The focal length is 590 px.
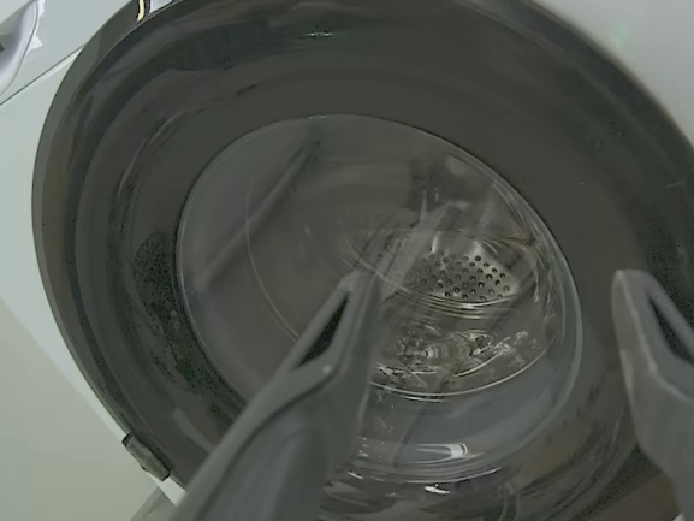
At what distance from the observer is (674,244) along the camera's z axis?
287mm

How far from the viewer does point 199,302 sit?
0.496 metres

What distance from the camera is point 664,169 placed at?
0.270m

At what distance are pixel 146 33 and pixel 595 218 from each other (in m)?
0.274

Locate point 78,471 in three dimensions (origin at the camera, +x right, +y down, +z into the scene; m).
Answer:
(-0.538, 0.432, 1.365)

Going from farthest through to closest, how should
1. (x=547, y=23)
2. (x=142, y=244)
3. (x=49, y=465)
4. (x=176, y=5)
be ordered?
(x=49, y=465), (x=142, y=244), (x=176, y=5), (x=547, y=23)

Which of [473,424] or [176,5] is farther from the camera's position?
[473,424]

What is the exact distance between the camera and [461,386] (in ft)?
1.595

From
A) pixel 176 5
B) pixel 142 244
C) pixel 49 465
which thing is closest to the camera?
pixel 176 5

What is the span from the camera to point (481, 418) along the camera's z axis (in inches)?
18.54

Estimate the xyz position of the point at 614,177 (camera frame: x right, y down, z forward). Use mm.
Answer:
(135, -43, 287)

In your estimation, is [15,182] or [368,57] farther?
[15,182]

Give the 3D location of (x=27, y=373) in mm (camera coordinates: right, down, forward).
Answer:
(-611, 221, 1319)

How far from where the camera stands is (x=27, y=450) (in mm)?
1341

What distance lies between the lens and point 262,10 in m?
0.331

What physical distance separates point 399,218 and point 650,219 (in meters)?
0.192

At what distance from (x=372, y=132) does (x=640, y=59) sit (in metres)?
0.173

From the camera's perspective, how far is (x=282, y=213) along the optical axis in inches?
18.46

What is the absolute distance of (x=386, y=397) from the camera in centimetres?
52.4

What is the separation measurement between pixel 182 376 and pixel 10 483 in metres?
1.045

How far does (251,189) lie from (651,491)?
13.61 inches

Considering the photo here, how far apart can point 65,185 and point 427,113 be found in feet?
0.843

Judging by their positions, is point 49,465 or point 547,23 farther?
point 49,465
